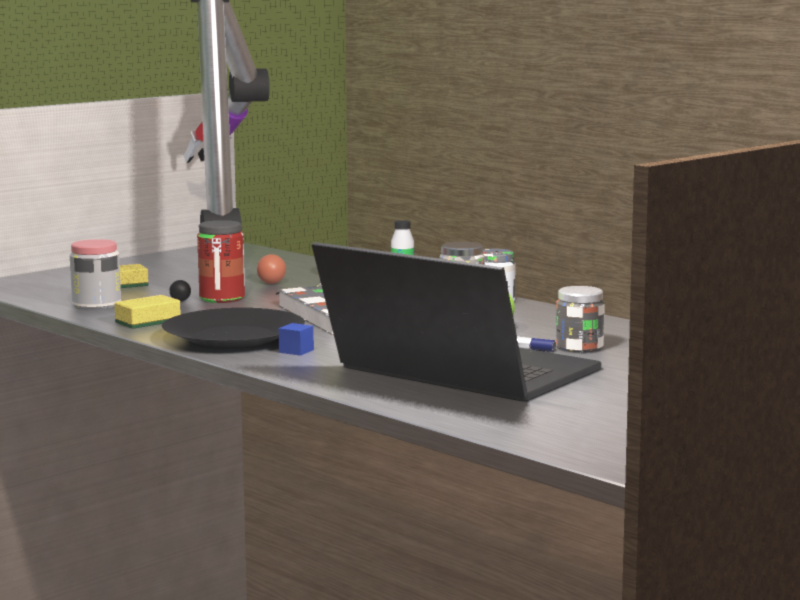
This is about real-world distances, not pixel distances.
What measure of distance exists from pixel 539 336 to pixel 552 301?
3.486m

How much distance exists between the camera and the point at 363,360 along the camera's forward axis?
7.680ft

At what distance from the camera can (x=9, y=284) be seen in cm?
299.7

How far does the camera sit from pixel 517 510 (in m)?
4.300

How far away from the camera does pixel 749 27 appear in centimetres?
511.6

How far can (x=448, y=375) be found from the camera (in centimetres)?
224.9

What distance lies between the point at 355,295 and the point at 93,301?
688mm

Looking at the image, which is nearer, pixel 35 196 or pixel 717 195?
pixel 717 195

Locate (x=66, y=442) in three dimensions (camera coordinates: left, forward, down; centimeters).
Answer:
(69.6, 323.3, 29.7)

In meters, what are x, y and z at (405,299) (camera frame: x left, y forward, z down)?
(-0.008, 2.224, -0.001)

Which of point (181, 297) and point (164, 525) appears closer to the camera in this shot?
point (181, 297)

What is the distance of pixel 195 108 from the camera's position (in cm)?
333.4

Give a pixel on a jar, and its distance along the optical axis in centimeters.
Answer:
(95, 274), 276.1 centimeters

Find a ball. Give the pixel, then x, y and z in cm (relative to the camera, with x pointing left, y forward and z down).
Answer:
[271, 269], at (24.5, 295.8, -5.8)

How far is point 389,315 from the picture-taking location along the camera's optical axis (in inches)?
88.95

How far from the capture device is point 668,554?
6.147 ft

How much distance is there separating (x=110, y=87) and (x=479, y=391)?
422.3 cm

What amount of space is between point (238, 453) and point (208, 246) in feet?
2.913

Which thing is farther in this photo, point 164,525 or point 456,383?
point 164,525
